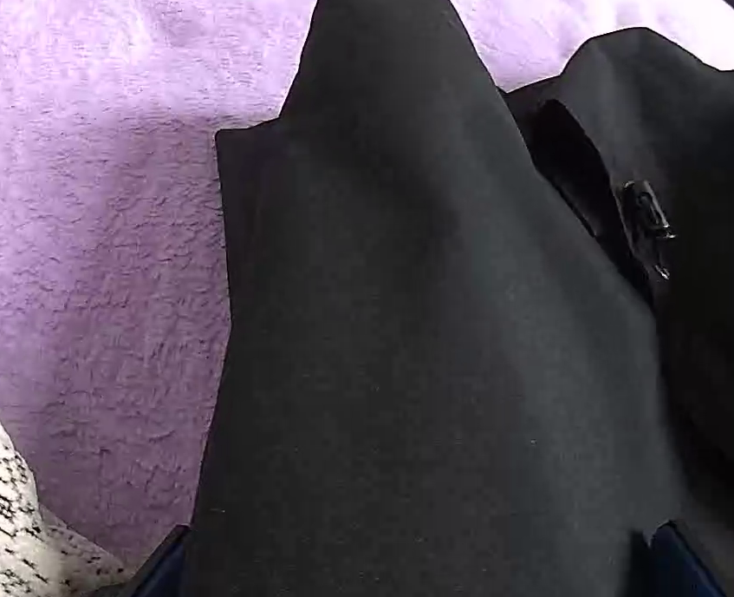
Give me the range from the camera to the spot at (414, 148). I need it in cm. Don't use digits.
twelve centimetres

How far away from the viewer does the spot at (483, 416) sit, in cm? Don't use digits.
nine centimetres

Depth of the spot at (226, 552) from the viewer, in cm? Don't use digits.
eight centimetres

